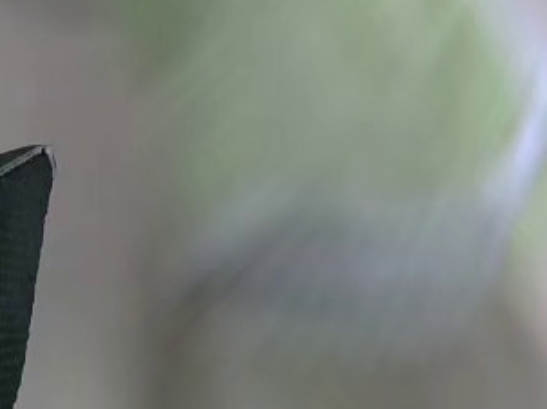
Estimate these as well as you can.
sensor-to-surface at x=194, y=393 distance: 16.3 cm
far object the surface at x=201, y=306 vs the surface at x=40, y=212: the surface at x=201, y=306
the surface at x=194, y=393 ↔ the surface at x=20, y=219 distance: 8.7 cm
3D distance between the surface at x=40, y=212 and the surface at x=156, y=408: 7.7 cm
